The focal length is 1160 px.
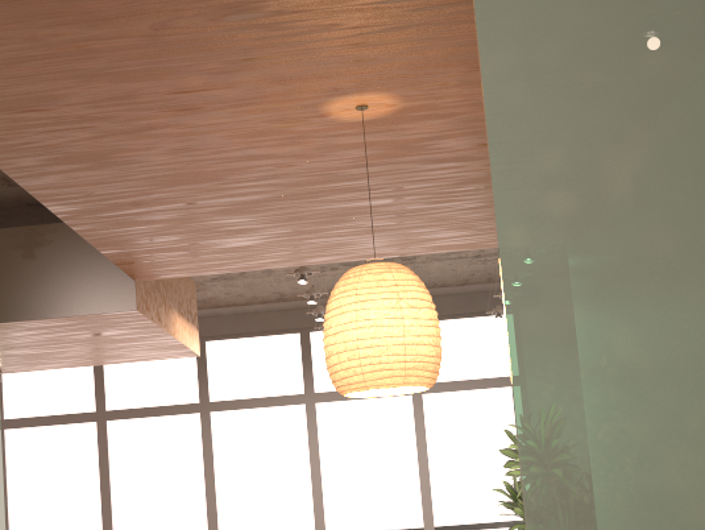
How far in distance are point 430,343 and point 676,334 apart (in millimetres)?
2617

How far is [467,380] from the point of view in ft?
36.1

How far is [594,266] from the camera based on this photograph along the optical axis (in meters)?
1.35

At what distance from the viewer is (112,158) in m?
4.56

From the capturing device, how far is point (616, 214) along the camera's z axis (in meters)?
1.36

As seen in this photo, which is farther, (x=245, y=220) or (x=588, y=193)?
(x=245, y=220)

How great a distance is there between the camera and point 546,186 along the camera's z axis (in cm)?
137

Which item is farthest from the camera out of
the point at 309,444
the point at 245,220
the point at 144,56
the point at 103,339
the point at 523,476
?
the point at 309,444

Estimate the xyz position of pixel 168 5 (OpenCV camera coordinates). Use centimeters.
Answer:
(-51, -72, 329)

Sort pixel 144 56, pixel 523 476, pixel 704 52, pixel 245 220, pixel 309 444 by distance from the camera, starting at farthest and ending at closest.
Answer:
pixel 309 444 → pixel 245 220 → pixel 144 56 → pixel 704 52 → pixel 523 476

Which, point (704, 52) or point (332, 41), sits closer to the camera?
point (704, 52)

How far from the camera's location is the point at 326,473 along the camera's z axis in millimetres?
10905

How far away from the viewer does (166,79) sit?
12.5ft

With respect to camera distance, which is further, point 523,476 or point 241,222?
point 241,222

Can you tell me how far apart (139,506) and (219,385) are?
1.39m

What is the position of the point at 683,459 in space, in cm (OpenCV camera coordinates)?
(37, 22, 130)

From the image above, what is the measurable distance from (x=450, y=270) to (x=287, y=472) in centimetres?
246

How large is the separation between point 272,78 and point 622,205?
8.70ft

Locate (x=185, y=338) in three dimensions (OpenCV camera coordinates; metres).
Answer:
(-1.20, 0.53, 8.31)

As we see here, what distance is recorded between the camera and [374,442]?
10.9 metres

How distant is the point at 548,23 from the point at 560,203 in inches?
8.6

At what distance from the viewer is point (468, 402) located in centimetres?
1099

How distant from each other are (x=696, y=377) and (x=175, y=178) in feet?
12.4
